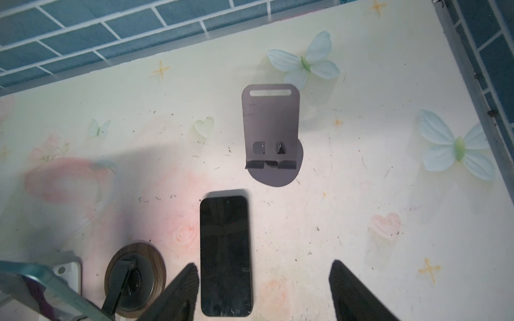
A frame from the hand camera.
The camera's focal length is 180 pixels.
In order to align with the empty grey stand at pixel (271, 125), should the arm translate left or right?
right
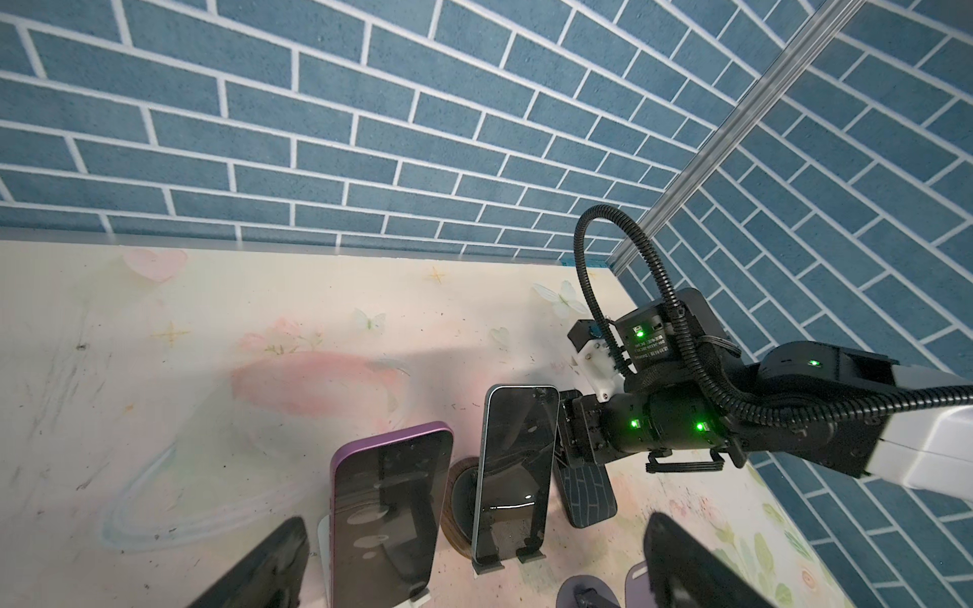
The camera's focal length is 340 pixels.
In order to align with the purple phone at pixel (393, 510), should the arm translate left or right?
left
